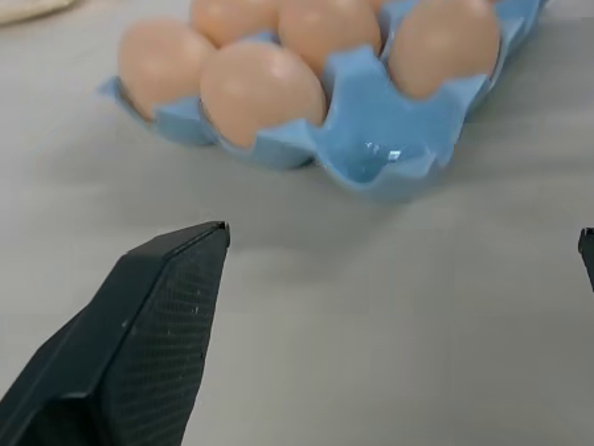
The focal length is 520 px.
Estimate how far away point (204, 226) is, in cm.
9.7
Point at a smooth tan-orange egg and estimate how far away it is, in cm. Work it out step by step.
Location: (446, 39)
Endpoints: (388, 59), (497, 20)
Size in pixels = √((497 - 388)² + (59 - 20)²) = 116 px
Actual size ≈ 4.0 cm
Distance from the camera = focal length × actual size / size in pixels = 520 × 4.0 / 116 = 17.9 cm
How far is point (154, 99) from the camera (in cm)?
18.3
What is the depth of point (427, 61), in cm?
17.6
